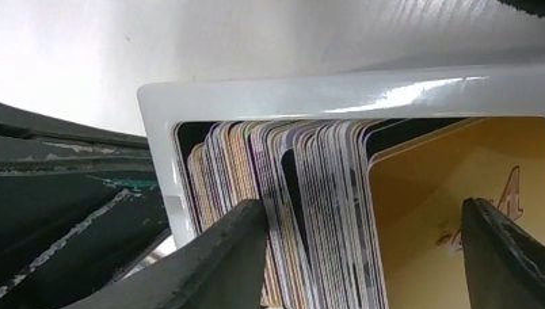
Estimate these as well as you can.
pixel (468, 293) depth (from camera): 148 mm.
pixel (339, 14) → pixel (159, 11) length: 87 mm.
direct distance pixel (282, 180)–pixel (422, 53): 81 mm.
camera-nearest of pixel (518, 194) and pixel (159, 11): Pixel (518, 194).
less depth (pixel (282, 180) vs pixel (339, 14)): Pixel (282, 180).
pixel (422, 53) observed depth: 196 mm.
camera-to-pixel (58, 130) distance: 183 mm.
